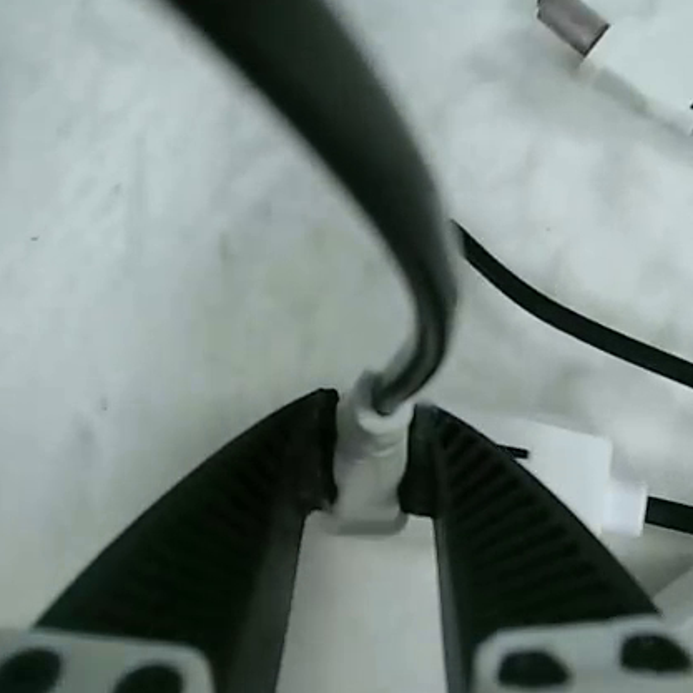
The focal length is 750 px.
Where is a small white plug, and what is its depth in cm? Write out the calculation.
Pixel: (368, 482)
Endpoints: (335, 452), (408, 456)
Size in pixels = √((408 - 335)² + (456 - 452)²) = 73 px
True size ≈ 1.2 cm
Depth = focal length · true size / size in pixels = 750 · 1.2 / 73 = 12.3 cm
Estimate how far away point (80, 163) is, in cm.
20.7
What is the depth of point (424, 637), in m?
0.16
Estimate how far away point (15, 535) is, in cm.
18.4
